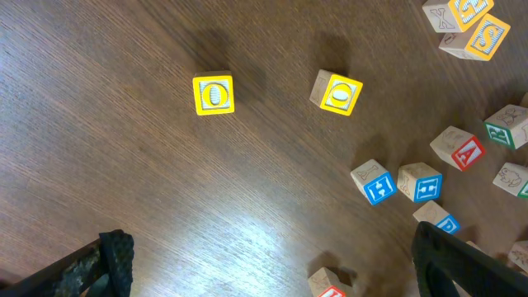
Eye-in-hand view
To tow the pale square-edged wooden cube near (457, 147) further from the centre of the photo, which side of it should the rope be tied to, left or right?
right
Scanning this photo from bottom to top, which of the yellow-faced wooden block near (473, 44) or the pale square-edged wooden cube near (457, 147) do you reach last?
the yellow-faced wooden block
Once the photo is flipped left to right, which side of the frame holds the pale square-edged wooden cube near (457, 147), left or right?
left
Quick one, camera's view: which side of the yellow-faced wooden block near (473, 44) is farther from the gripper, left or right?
right
